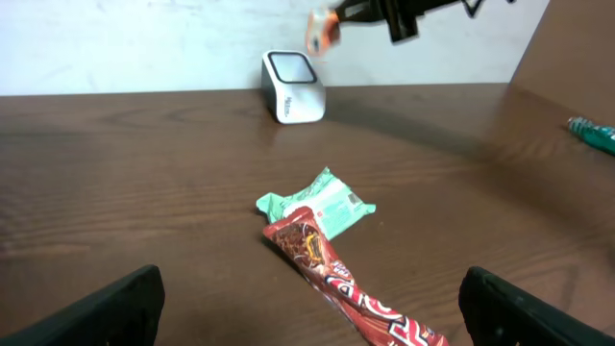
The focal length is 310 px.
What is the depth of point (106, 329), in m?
0.07
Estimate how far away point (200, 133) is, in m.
0.47
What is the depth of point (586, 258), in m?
0.37
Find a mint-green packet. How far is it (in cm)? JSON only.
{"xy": [338, 208], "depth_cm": 34.0}
